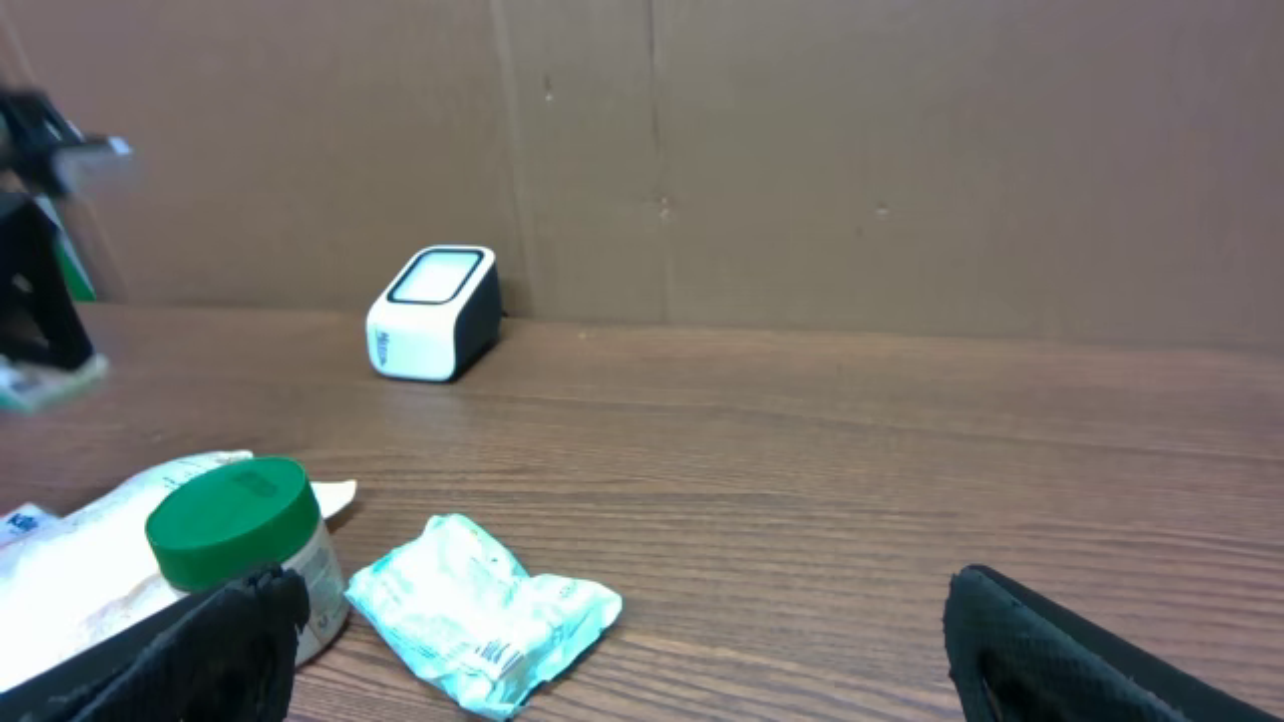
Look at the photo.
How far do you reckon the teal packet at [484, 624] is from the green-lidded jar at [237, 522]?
My estimate is 4.6 in.

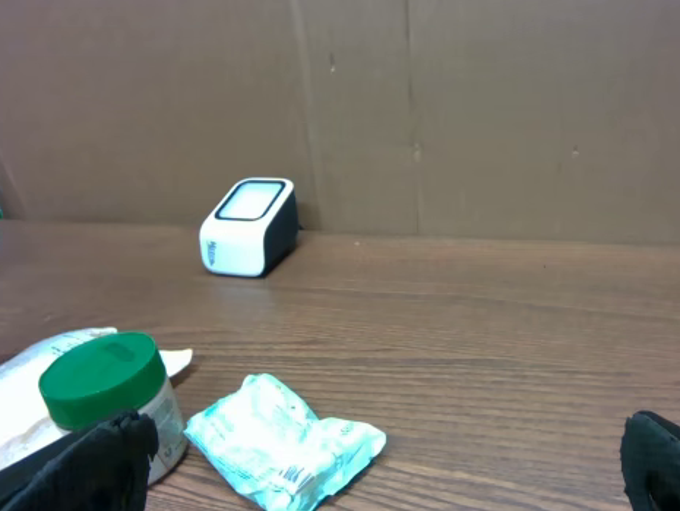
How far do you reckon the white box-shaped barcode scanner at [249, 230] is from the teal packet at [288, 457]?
My estimate is 12.6 in.

